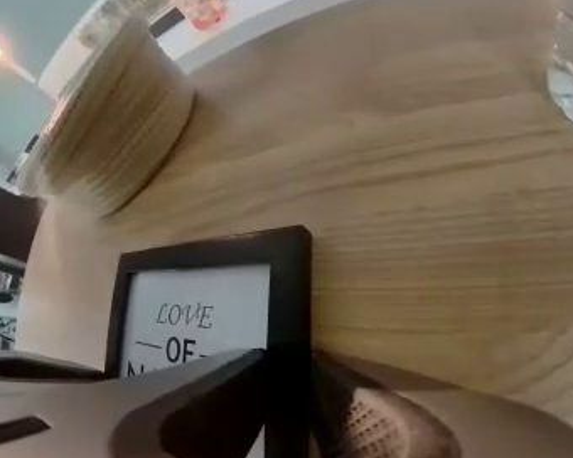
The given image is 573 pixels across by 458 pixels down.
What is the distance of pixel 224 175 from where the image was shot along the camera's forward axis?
6.72 inches

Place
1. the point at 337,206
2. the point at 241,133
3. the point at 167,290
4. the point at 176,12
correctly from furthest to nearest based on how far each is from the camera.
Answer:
the point at 176,12 > the point at 241,133 > the point at 167,290 > the point at 337,206

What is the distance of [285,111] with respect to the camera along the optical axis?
0.552ft

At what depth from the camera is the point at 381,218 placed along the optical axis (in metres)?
0.111

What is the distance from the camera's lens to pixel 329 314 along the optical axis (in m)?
0.106

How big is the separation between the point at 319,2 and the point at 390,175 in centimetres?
49.5

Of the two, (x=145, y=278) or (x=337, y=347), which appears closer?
(x=337, y=347)

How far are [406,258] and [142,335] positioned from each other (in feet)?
0.509

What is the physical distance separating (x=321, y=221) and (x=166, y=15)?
3.535 feet

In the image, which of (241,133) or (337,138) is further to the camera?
(241,133)

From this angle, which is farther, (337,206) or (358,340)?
(337,206)

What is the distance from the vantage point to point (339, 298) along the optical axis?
0.106 m

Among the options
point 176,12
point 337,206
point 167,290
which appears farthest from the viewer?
point 176,12

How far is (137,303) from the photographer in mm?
149

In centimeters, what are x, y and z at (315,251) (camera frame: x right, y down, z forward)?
(1.4, 1.1, 12.0)

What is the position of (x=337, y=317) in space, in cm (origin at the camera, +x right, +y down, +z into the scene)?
(2.2, 3.7, 10.4)

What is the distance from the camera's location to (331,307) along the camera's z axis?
106 mm

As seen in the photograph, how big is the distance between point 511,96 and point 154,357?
24.7 centimetres

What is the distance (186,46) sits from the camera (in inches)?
20.83

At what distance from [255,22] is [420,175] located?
541 mm

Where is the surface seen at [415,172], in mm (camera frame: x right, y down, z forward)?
(60, -26, 111)

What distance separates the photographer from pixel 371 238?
11.0cm

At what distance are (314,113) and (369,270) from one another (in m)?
0.106
